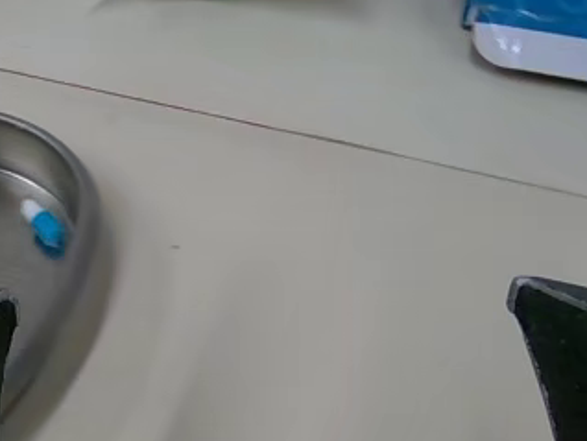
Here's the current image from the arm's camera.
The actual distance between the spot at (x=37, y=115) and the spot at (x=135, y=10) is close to 0.115 m.
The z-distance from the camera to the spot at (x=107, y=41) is 0.345 m.
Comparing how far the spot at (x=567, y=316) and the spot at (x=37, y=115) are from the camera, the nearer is the spot at (x=567, y=316).
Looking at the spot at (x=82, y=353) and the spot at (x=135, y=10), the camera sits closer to the spot at (x=82, y=353).
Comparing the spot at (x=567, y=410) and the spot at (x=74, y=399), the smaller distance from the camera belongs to the spot at (x=567, y=410).
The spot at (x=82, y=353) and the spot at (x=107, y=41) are 0.199 m apart.
